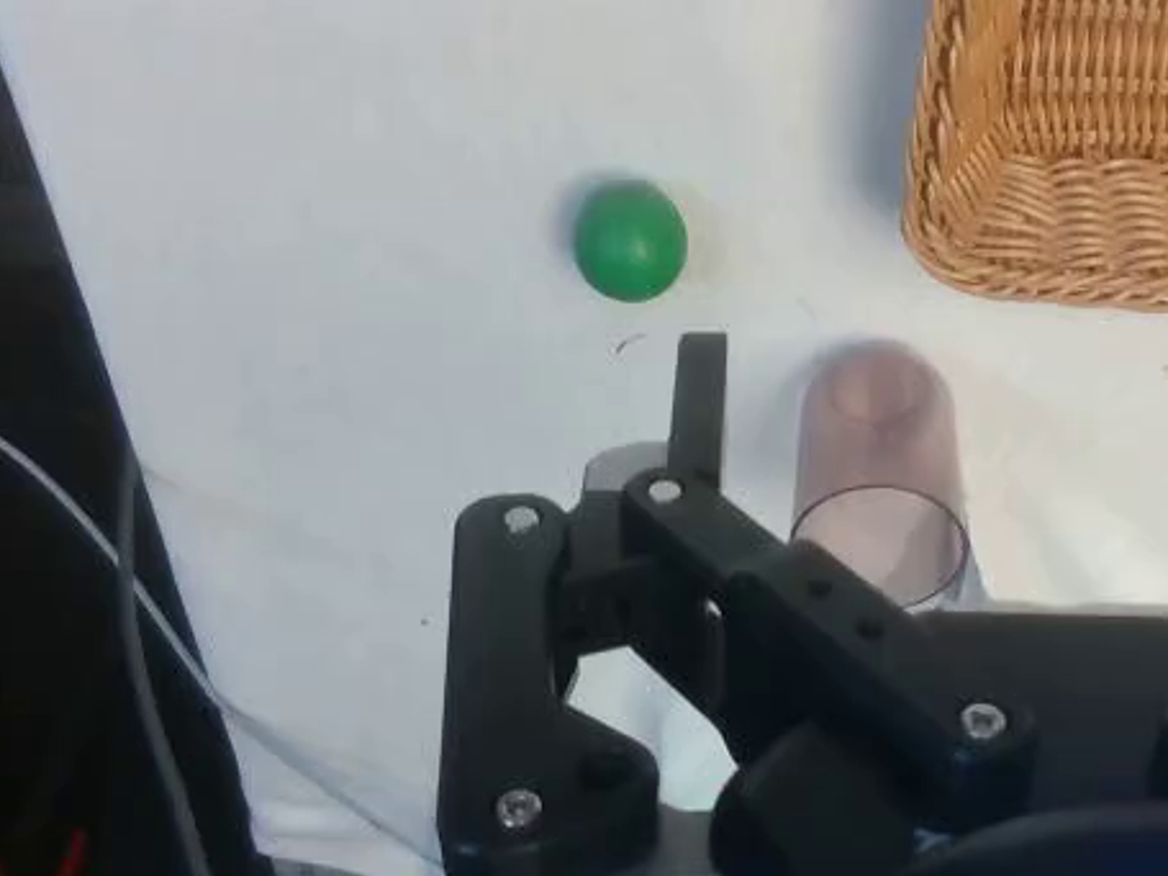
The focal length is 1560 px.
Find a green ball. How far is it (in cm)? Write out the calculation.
Position in the image: (630, 224)
Edge pixels: (631, 183), (631, 301)
Size in the image = 301 - 183 = 118 px
Actual size ≈ 4.3 cm
Depth = focal length × actual size / size in the image = 1560 × 4.3 / 118 = 56.8 cm
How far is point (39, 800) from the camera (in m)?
1.659
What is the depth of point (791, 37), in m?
0.553
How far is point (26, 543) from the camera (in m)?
1.610
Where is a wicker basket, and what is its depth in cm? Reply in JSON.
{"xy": [1156, 132], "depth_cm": 56.2}
